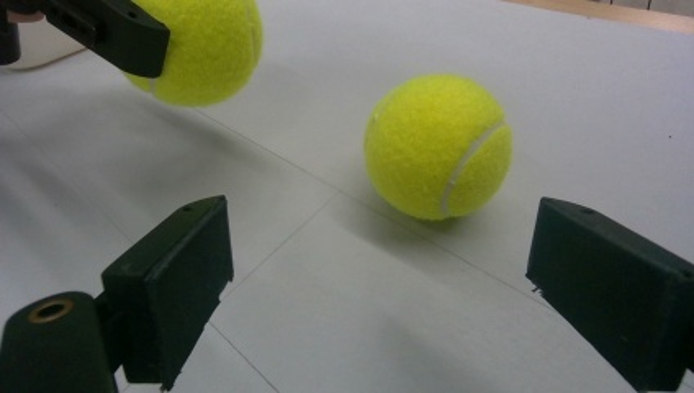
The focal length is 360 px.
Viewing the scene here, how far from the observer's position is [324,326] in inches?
5.83

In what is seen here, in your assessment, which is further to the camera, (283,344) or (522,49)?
(522,49)

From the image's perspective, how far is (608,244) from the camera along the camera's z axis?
7.1 centimetres

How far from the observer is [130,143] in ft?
0.789

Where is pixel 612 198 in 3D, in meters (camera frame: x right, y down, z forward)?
(0.138, 0.002, 0.183)

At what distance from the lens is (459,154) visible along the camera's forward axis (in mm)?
137

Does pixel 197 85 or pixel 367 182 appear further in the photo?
pixel 367 182

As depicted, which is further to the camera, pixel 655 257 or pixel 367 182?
pixel 367 182

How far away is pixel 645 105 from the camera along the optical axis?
0.233m

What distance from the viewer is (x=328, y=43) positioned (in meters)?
0.319

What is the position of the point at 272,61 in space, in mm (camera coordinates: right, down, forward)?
(-63, -115, 304)

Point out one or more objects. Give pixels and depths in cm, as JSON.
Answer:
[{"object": "held ball", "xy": [203, 49], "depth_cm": 14.8}]

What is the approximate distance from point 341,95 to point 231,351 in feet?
0.611

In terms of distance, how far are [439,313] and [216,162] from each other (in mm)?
156

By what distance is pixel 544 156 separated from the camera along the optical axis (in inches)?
8.15

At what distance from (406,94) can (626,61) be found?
23.3cm

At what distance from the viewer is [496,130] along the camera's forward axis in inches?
5.51

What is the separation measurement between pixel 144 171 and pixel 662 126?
0.321 m
